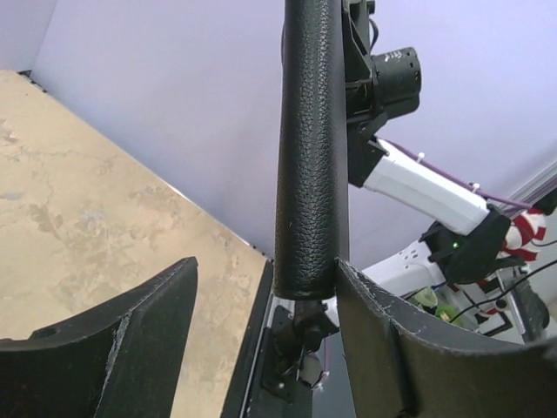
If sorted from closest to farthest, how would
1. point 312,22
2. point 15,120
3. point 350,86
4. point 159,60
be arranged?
point 312,22 < point 350,86 < point 15,120 < point 159,60

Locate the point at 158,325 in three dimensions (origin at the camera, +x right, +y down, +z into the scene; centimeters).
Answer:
(-3.8, 3.4, 10.2)

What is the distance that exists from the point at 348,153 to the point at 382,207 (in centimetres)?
45.2

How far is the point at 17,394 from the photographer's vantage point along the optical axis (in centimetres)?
5.1

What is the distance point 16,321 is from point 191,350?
23.5 cm

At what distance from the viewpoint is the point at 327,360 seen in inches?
28.48

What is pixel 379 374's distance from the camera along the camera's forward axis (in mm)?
83

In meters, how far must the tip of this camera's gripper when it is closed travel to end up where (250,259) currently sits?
0.674

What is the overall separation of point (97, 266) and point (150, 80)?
17.44 inches

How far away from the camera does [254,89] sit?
734 millimetres

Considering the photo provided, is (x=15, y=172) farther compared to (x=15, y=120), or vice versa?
(x=15, y=120)

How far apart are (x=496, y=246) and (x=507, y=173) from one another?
35.3 cm

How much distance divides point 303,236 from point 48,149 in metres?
0.678

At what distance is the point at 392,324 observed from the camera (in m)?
0.080

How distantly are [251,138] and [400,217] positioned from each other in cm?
40.7

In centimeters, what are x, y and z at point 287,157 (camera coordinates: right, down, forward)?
(0.2, -2.5, 15.4)

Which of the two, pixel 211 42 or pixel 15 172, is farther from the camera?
pixel 211 42

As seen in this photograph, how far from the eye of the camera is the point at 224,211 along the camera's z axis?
0.876 meters

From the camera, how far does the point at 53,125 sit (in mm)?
684

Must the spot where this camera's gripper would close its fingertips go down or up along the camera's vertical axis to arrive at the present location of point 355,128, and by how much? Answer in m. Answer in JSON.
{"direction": "up", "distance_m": 0.121}

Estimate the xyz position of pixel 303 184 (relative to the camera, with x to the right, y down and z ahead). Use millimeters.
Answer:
(8, -12, 148)

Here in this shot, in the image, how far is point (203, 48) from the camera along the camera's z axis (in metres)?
0.712

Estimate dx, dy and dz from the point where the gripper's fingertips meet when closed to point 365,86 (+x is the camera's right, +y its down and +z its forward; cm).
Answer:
(9.9, -16.3, 22.6)

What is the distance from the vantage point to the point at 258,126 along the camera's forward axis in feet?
2.524

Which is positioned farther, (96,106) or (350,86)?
(96,106)

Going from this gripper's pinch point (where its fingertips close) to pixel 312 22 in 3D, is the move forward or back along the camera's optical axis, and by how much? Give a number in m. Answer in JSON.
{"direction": "forward", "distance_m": 0.020}

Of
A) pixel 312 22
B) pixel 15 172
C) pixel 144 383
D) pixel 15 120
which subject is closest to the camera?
pixel 144 383
